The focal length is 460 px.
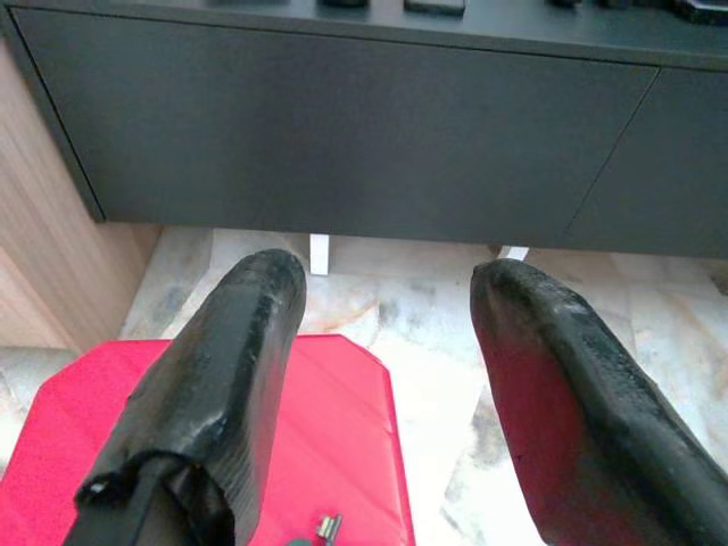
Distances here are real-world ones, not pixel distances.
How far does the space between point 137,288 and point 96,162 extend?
350 mm

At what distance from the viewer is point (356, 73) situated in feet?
1.880

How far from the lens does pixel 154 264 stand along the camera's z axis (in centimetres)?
100.9

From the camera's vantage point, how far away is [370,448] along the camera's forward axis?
324 mm

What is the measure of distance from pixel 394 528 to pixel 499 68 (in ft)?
1.720

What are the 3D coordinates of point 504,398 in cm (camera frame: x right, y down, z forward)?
(2.7, 2.4, 8.3)

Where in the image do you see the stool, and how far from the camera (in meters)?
[341, 421], 0.336 meters

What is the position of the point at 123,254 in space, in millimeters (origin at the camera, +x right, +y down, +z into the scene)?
(-449, -28, 871)

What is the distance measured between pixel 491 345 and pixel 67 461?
0.326 metres

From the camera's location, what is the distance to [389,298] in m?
1.005

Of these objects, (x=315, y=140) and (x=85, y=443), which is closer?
(x=85, y=443)

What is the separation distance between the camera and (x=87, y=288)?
0.755 metres

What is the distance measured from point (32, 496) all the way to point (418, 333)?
2.419 ft

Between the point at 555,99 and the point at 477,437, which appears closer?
the point at 555,99

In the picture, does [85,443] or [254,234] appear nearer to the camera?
[85,443]

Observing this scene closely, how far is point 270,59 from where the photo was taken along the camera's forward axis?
561mm

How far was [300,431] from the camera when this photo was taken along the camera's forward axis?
12.95 inches

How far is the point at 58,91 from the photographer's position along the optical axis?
57.9 centimetres
